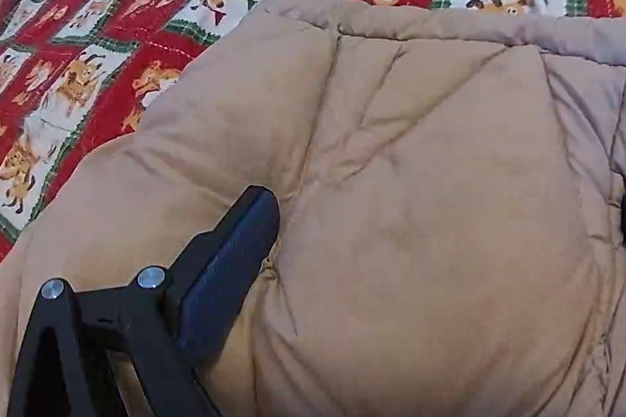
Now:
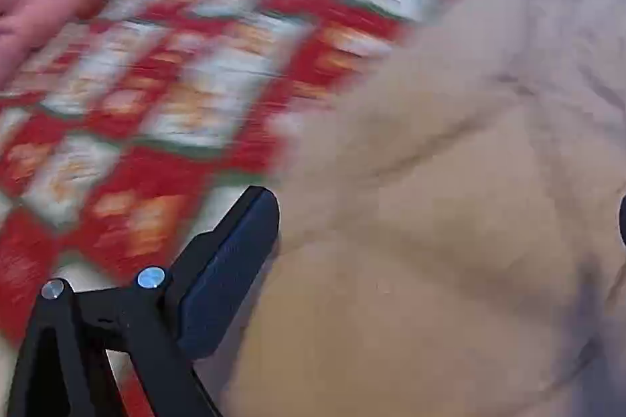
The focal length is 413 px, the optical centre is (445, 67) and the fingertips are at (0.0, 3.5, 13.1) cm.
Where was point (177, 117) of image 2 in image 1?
[8, 184]
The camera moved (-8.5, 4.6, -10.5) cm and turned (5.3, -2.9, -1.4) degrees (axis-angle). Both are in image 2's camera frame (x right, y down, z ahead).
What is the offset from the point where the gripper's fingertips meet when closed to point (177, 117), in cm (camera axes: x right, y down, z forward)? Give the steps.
In image 1: (8, 184)
Lens distortion: too large to triangulate
Depth by eye ≈ 25.3 cm
Right of the camera ≈ -19.5 cm
Down from the camera ≈ 3.6 cm
Offset = (right, down, depth) - fingertips = (-19.5, 3.6, 25.3) - (0.0, 3.5, 13.1) = (-19.5, 0.1, 12.2) cm
Is that point where the fingertips would close? no
